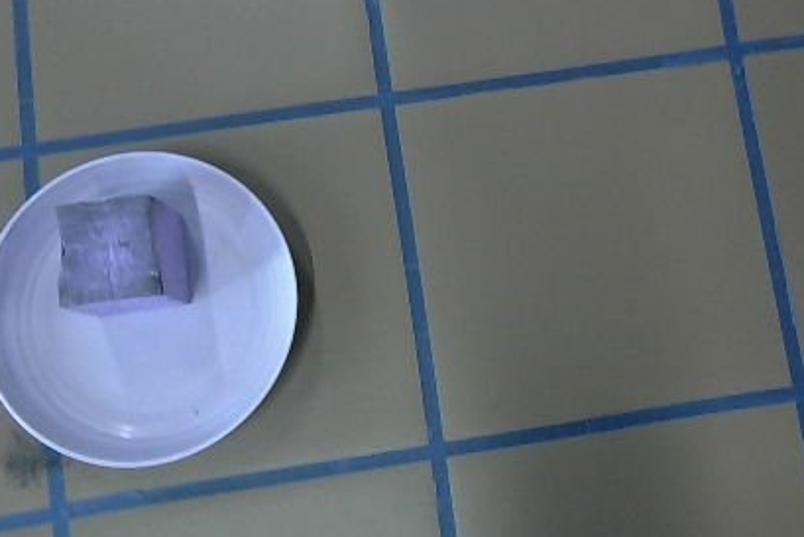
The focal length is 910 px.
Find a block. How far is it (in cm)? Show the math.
Pixel: (124, 244)
Edge pixels: (61, 259), (185, 249)
Span in pixels = sqrt((185 - 61)^2 + (259 - 249)^2) = 124 px
Physical span ≈ 7.1 cm
Distance = focal length * physical span / span in pixels = 910 * 7.1 / 124 = 52.1 cm
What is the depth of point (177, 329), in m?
0.589
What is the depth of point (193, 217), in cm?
59.9
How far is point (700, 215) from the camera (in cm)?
61.4
